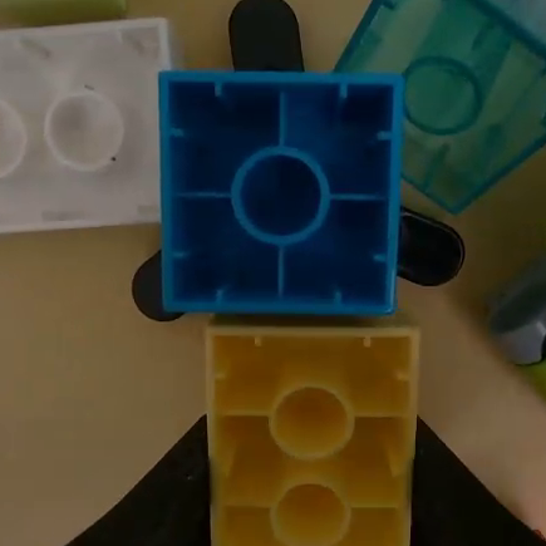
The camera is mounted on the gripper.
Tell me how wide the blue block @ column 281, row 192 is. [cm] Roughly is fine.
It's about 3 cm across.

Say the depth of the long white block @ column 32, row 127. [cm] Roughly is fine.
The camera is 8 cm from the long white block @ column 32, row 127.

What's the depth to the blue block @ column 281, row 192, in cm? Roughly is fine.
I'd estimate 7 cm.

